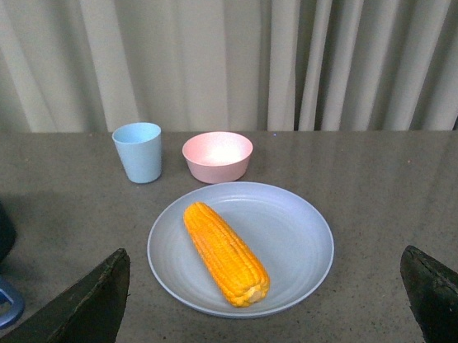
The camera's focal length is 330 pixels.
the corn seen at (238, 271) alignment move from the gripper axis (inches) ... left 0.3 / down 7.0
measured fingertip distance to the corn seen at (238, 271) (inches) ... 9.7
